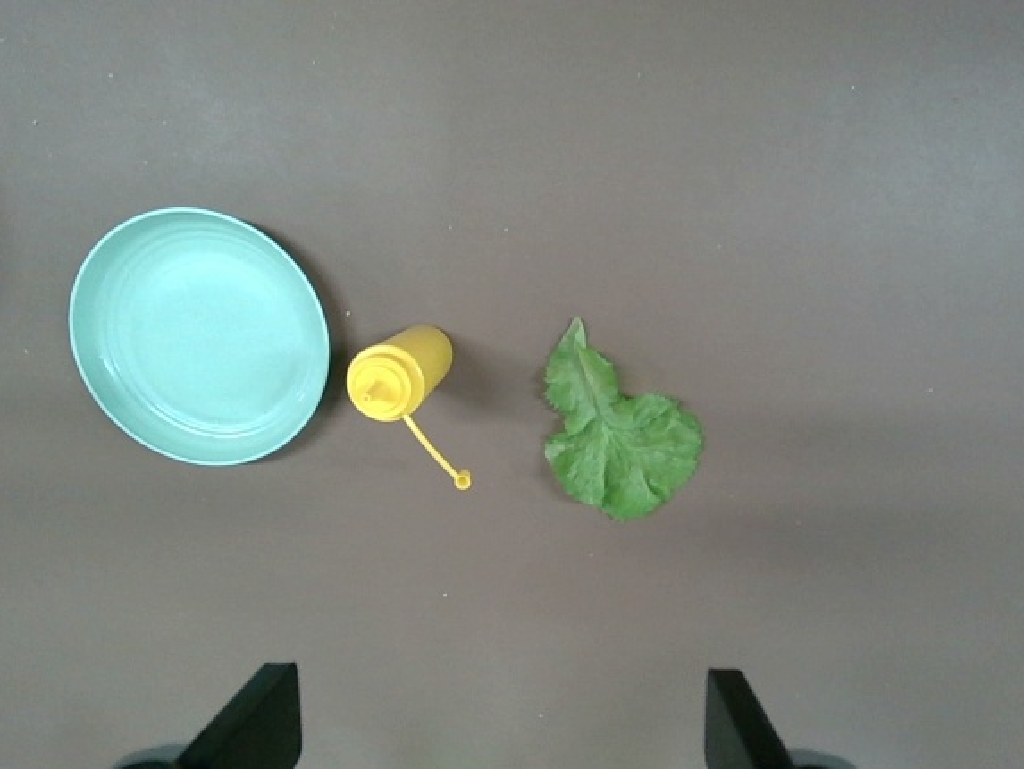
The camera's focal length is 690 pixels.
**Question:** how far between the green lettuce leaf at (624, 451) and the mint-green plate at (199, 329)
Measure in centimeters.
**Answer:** 35.4cm

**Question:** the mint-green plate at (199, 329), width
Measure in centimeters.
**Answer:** 19.8cm

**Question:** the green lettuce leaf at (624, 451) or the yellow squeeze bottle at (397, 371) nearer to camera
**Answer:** the yellow squeeze bottle

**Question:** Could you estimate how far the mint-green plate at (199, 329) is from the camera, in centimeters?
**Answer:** 54.6cm

